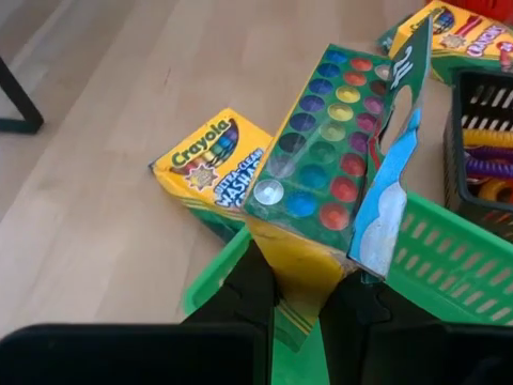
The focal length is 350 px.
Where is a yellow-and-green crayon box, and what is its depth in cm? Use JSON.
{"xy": [204, 170], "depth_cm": 24.7}
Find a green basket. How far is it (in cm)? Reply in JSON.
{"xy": [463, 273], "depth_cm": 19.4}
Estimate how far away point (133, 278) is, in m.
0.23
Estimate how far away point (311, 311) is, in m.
0.09
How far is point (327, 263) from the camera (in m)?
0.08
